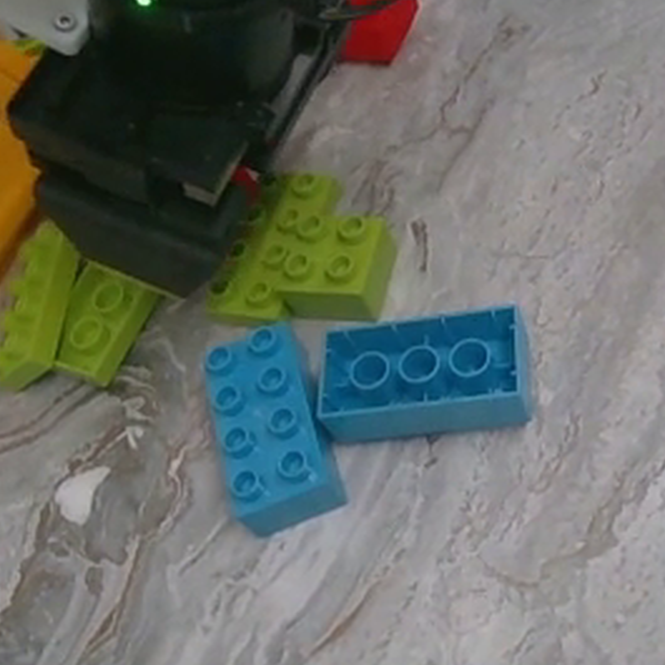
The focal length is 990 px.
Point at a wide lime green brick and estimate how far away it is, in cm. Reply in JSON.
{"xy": [332, 267], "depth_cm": 33.3}
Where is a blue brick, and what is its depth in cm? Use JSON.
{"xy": [442, 372], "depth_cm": 30.5}
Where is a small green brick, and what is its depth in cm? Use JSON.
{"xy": [114, 304], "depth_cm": 36.5}
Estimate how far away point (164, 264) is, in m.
0.31
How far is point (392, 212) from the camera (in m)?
0.37
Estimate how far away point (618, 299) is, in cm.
32.1
